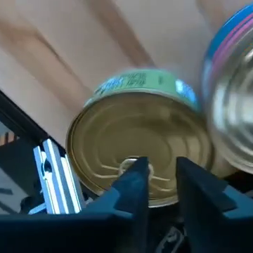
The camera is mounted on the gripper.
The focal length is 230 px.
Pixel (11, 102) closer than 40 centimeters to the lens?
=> Yes.
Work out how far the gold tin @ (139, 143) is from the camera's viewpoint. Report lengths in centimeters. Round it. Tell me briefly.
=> It's roughly 13 centimeters from the lens.
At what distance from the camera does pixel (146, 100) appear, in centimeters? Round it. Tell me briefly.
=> I'd say 11 centimeters.
